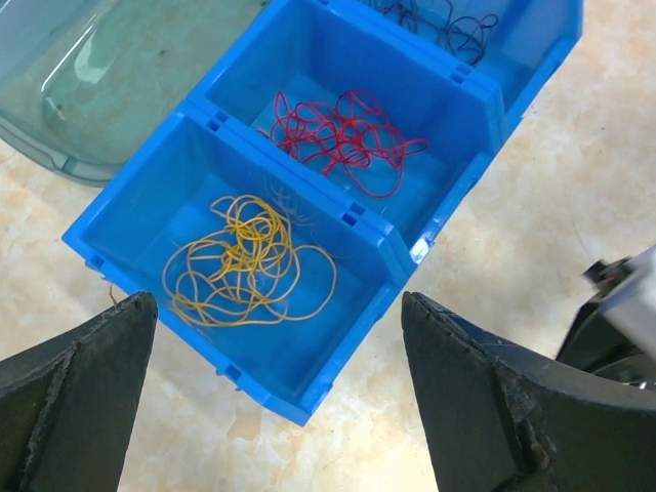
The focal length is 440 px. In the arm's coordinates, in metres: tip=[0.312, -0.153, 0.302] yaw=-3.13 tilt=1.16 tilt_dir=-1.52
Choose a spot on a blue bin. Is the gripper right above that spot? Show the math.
Blue bin: at (283, 359)
Going straight down, the gripper lands at: (309, 351)
Gap right in the picture: about -0.024 m
Gap up in the picture: about -0.007 m
Picture right, in the arm's axes = (cos(yaw), sin(yaw)) = (cos(-3.13), sin(-3.13)) = (-1.000, -0.012)
Picture up, in the arm's axes = (-sin(yaw), cos(yaw)) = (0.012, -1.000)
Move = gap right * picture right + gap up * picture up = -0.024 * (-1.000, -0.012) + (-0.007) * (0.012, -1.000) = (0.024, 0.007) m
New position = tip + move = (0.312, -0.153) + (0.024, 0.007) = (0.336, -0.146) m
Distance to move = sqrt(0.024^2 + 0.007^2) = 0.025 m
Lined up (within 0.02 m)? 0.025 >= 0.02, so no
